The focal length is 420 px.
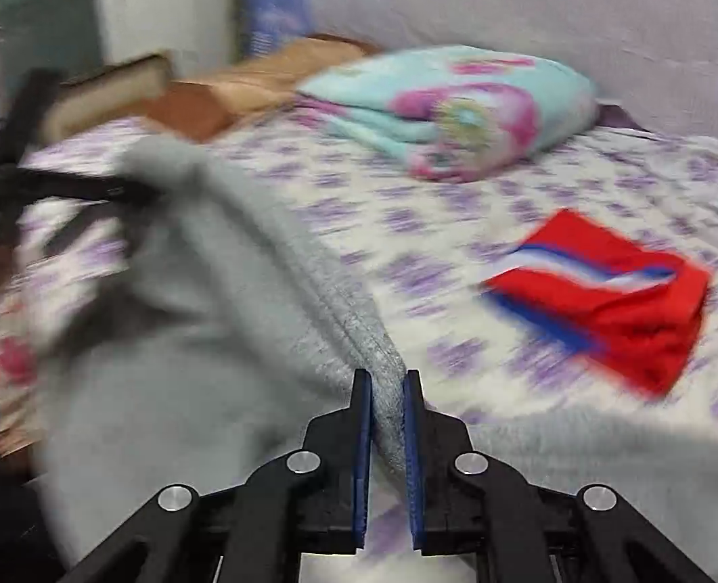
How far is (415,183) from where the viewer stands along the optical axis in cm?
47.6

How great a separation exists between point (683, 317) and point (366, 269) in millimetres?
294

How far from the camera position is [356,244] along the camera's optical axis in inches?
15.89

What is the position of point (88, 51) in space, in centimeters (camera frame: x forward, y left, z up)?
(126.4, 115.7, 98.7)

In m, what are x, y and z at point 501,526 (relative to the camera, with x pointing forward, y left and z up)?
(0.060, -0.024, -0.040)

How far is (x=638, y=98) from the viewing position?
59.1cm

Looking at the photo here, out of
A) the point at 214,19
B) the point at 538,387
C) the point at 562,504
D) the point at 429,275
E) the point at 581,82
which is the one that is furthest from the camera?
the point at 214,19

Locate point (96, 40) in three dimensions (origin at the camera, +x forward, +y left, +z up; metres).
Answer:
(1.251, 1.120, 1.027)

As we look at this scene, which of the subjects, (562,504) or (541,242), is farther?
(541,242)

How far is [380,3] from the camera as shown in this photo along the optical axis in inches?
35.95

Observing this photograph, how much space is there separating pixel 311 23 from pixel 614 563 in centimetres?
143.4

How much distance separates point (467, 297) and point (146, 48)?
178.3 centimetres

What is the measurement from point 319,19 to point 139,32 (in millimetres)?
862

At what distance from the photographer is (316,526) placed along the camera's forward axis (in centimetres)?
6.9

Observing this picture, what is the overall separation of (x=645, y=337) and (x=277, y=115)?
2.177 ft

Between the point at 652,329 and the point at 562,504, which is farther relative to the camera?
the point at 652,329

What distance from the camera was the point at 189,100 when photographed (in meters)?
0.789

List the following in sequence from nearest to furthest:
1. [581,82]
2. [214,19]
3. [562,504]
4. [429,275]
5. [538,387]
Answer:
[562,504]
[538,387]
[429,275]
[581,82]
[214,19]

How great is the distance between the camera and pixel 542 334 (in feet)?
1.036

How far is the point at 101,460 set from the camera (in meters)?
0.253

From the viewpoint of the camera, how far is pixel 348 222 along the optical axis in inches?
16.96

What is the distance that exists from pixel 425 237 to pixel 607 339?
19.6 cm

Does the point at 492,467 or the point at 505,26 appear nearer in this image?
the point at 492,467
